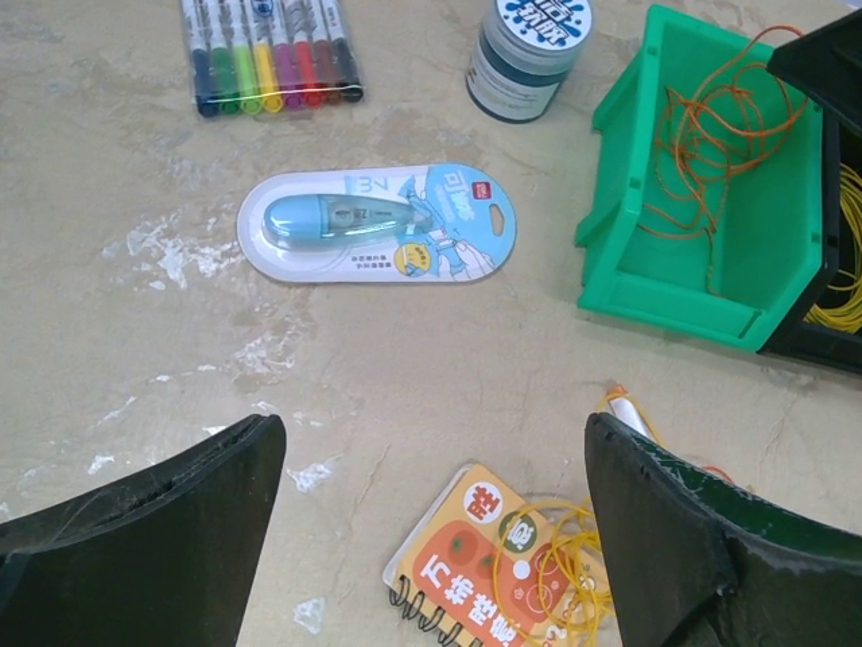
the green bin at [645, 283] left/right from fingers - 11.3 centimeters to the right
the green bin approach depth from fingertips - 16.1 centimeters
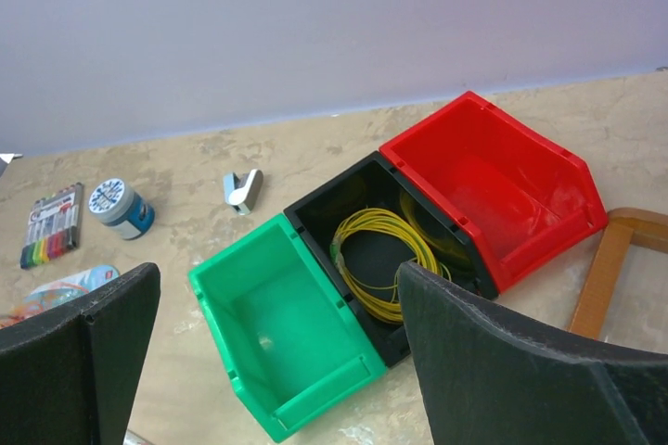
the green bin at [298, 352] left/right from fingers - 1.8 centimeters to the right
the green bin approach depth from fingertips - 8.1 centimeters
